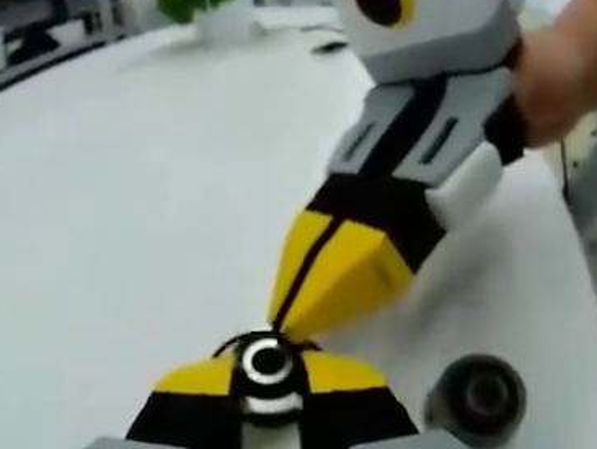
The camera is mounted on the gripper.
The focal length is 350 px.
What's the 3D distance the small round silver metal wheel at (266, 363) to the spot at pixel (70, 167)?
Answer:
approx 28.9 centimetres
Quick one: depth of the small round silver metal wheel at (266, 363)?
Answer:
I'd say 12.6 centimetres.
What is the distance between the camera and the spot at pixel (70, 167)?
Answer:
It's roughly 28.8 centimetres from the lens.
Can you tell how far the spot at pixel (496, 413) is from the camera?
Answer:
Roughly 10.2 centimetres from the viewpoint.
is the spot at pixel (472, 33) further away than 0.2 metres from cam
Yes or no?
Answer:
No
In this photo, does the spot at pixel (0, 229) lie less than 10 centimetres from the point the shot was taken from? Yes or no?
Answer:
No
